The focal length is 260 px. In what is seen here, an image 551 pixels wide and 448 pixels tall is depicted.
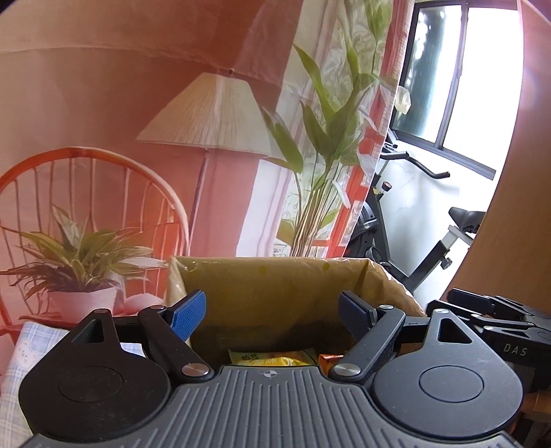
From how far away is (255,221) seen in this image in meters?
0.505

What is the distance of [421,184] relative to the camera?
47.44 inches

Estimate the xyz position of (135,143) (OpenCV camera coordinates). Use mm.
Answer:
(-185, -125, 305)

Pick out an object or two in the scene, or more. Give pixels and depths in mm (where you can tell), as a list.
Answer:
- checked cloth (31,348)
- brown cardboard box (268,261): 308 mm
- yellow snack packet (275,359)
- printed fabric backdrop (104,103): 250 mm

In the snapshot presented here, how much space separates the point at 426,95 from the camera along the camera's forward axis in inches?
52.27

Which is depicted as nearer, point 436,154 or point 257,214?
point 257,214

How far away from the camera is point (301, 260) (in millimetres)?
323

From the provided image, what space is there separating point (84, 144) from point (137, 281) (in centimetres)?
25.5

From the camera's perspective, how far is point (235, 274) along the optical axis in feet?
0.964

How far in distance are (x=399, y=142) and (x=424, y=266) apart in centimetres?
86.6

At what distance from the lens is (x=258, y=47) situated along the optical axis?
0.323m

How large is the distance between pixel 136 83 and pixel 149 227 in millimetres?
223

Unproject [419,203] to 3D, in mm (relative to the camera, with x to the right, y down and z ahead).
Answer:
(805, -165, 1205)

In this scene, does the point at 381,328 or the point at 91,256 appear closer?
the point at 381,328

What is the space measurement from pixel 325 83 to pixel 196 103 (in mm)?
256

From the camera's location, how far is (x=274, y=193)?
0.497m

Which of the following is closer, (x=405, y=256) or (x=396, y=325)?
(x=396, y=325)

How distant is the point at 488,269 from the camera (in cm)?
43.9
